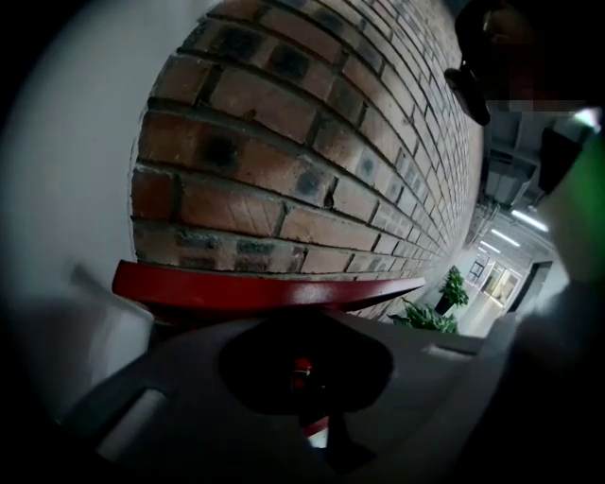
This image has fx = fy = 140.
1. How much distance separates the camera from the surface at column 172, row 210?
0.120 meters.
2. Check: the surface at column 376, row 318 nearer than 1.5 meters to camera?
Yes.
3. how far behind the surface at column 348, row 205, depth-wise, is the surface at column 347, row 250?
0.056 meters.
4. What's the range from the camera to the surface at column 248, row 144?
0.128 meters.
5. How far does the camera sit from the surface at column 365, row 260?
0.331 meters.
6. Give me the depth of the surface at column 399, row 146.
0.217 meters.
